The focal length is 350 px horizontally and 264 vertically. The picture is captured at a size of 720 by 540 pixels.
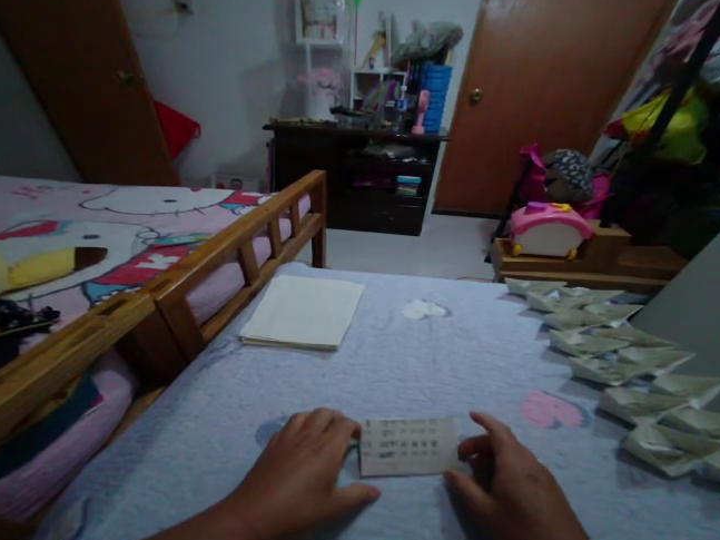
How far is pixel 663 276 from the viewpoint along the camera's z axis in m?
1.15

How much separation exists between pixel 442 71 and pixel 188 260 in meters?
1.81

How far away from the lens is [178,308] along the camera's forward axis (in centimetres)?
48.3

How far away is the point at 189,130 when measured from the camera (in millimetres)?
2398

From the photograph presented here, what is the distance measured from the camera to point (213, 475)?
29.8 centimetres

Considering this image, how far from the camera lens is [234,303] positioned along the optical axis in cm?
69.7

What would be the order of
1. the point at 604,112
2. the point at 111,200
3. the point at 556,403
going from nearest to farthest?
the point at 556,403, the point at 111,200, the point at 604,112

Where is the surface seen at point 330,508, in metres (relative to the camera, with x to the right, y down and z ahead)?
(-0.022, 0.230, 0.230)

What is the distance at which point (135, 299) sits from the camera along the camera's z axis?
0.42 meters

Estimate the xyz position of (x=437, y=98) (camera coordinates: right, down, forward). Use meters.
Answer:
(0.372, -1.087, 1.770)

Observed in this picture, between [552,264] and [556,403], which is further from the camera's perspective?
[552,264]

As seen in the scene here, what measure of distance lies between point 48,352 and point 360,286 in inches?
16.22

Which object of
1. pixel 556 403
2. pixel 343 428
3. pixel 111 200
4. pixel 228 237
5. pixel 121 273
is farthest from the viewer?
pixel 111 200

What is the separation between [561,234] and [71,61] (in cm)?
291.1

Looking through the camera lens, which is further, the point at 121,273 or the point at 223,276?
the point at 121,273

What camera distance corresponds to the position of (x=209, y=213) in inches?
43.55

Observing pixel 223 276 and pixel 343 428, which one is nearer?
pixel 343 428

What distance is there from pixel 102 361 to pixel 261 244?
0.46m

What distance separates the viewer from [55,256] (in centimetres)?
74.5

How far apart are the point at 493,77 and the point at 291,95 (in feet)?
3.67

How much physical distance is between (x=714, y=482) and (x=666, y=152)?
1.82 metres

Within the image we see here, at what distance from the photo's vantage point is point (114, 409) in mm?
404

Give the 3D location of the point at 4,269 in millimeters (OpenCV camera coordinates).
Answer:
(-694, 1, 681)
